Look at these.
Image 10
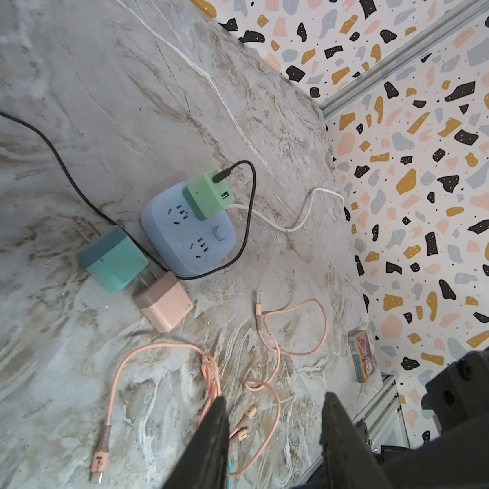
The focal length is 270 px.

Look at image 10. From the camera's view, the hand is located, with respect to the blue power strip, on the right.
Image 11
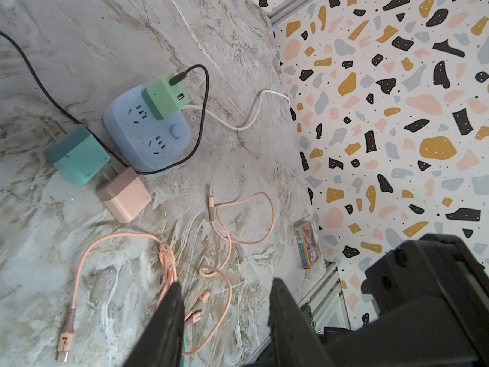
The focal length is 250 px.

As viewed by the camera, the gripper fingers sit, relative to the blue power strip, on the right.
